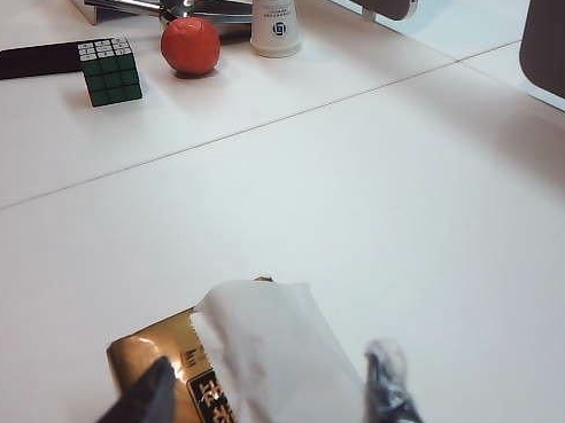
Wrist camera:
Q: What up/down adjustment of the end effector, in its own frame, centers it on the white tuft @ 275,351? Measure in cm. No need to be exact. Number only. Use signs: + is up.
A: -14
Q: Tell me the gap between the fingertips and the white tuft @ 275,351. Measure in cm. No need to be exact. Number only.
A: 18
